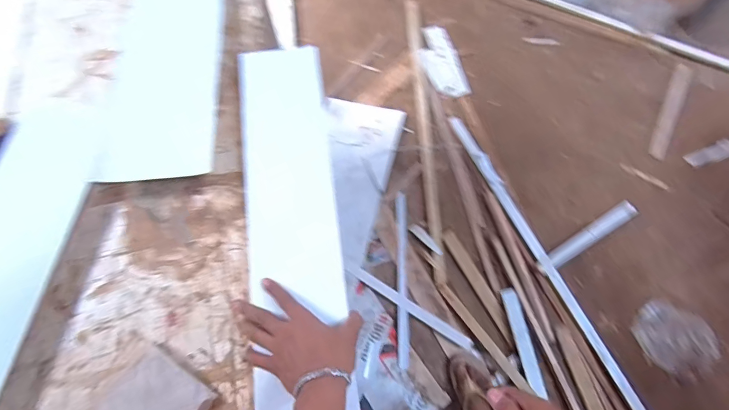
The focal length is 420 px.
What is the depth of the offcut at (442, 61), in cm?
168.8
